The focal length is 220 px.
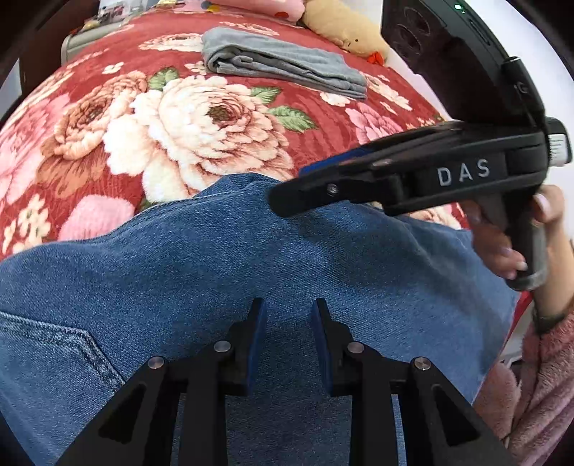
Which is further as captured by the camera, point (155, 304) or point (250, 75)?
point (250, 75)

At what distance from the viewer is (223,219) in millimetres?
114

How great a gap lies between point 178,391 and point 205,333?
37 millimetres

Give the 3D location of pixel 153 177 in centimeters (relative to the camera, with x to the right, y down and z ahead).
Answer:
(-9.7, -5.1, 13.2)

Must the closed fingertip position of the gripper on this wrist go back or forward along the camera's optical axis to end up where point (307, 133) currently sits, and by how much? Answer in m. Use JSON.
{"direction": "forward", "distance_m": 0.085}

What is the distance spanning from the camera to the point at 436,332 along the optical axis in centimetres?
14.6

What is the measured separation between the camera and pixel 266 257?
123 mm

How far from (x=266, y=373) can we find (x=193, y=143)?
0.571 ft

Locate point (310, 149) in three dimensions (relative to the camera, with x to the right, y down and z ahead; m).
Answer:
(0.022, -0.099, 0.206)

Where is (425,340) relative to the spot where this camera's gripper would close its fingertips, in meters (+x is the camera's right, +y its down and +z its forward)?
(0.108, 0.037, 0.008)

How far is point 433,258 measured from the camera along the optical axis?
0.18 metres

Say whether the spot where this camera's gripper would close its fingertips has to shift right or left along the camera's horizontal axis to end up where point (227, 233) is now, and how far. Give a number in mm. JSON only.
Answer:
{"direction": "left", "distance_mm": 32}

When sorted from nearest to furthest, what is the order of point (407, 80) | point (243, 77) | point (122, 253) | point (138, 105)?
1. point (122, 253)
2. point (138, 105)
3. point (243, 77)
4. point (407, 80)

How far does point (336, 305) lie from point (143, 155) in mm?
178

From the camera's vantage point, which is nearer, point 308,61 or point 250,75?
point 250,75

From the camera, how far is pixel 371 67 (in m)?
0.62

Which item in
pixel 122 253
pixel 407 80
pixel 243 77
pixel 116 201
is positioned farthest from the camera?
pixel 407 80

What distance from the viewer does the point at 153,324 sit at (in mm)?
86

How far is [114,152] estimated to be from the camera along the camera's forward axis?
126mm

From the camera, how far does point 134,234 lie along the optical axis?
0.307 ft

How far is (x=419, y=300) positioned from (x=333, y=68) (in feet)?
1.43

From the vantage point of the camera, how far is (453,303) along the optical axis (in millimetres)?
169

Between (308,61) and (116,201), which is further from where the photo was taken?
(308,61)

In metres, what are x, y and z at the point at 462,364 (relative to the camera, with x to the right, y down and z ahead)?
(0.169, 0.113, 0.143)

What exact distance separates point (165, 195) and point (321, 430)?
0.18m

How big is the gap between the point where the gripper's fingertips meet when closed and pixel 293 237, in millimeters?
42
